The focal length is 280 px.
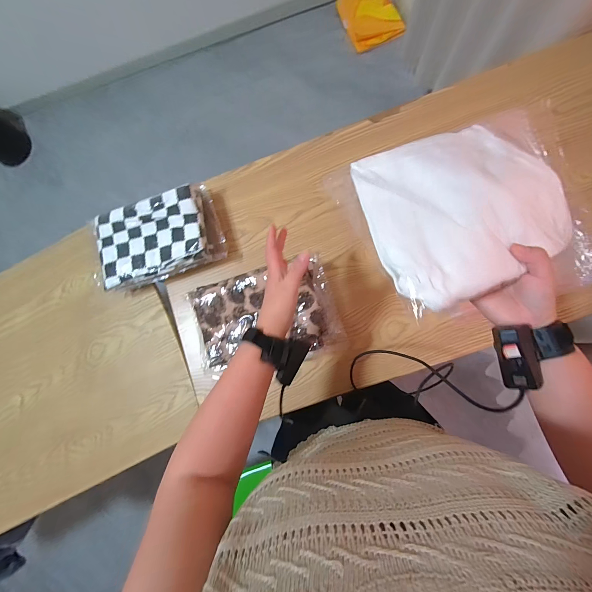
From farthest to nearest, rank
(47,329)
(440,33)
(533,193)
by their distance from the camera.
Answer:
(440,33) > (47,329) > (533,193)

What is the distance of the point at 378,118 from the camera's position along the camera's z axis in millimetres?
673

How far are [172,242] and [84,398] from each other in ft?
1.502

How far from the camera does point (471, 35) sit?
91.4cm

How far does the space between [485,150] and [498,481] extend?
0.387m

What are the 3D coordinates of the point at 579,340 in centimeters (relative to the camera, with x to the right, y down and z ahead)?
(78.7, 12.5, 77.5)

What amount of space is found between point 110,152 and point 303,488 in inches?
82.50

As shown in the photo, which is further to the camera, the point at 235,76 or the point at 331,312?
the point at 235,76

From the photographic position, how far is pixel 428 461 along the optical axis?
226 mm

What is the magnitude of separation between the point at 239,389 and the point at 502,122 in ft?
2.647

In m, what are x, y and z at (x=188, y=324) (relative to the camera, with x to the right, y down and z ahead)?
(-0.263, 0.070, 0.683)

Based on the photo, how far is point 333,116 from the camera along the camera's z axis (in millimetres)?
1600

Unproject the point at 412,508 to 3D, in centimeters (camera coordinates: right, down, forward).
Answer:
(8.0, 14.6, 19.2)

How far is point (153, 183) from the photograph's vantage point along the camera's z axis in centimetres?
173.7

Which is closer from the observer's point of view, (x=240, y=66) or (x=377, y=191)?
(x=377, y=191)

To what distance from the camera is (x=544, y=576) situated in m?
0.148

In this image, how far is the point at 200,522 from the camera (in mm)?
267

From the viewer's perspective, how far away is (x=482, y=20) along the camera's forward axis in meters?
0.857

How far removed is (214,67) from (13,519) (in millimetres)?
2096

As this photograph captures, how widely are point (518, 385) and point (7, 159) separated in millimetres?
2557

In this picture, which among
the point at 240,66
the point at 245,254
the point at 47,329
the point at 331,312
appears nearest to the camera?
the point at 331,312

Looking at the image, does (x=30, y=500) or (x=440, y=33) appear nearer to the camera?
(x=30, y=500)

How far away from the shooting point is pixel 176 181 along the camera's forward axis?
5.813 feet
